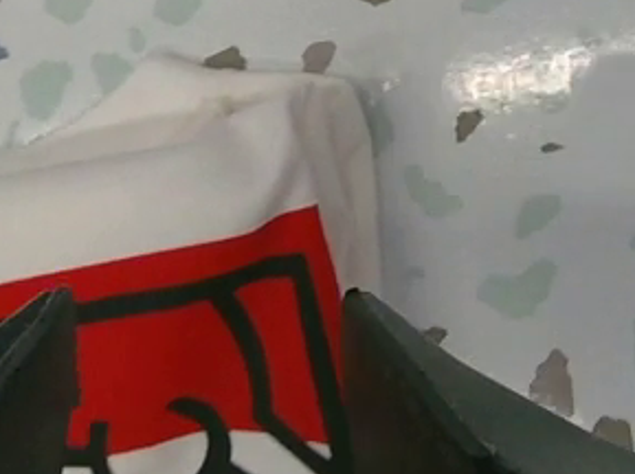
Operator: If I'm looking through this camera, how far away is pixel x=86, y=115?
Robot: It's about 287 millimeters away.
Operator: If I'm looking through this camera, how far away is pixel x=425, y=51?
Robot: It's about 250 millimeters away.
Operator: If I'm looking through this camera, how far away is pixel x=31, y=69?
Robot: It's about 291 millimeters away.
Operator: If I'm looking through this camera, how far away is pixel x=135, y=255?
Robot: It's about 245 millimeters away.
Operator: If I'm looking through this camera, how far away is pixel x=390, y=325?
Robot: It's about 127 millimeters away.
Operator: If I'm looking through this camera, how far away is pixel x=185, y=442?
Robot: It's about 254 millimeters away.
